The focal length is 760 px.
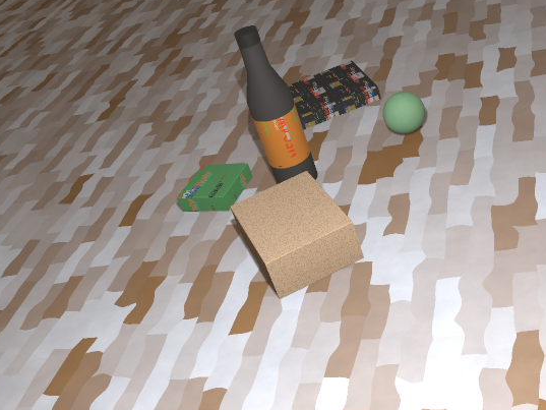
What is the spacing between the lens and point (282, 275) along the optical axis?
85.9cm

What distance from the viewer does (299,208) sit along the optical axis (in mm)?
916

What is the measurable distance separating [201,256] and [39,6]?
172.1cm

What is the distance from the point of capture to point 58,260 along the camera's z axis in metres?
1.103

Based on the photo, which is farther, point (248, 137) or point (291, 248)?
point (248, 137)

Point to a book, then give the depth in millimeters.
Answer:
(332,94), 1219 millimeters

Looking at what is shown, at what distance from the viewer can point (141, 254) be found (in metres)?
1.046

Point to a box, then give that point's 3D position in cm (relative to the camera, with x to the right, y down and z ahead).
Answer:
(297, 233), at (2.8, 3.3, 87.3)

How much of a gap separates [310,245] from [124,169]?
52.7 centimetres

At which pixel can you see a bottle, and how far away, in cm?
[274, 111], 98.8 cm

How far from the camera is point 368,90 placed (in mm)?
1191

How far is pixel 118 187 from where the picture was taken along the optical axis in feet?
4.045

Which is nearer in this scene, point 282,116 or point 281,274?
point 281,274

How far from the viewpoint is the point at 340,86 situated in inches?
48.51

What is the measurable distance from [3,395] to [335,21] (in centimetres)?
98.4

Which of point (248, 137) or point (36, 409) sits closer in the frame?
point (36, 409)

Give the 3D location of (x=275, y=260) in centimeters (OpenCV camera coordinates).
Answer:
(0.2, 6.3, 84.8)

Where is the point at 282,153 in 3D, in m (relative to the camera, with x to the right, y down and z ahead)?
(0.013, -0.070, 1.022)

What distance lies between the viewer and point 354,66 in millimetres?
1280

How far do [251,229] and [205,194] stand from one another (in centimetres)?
18.2
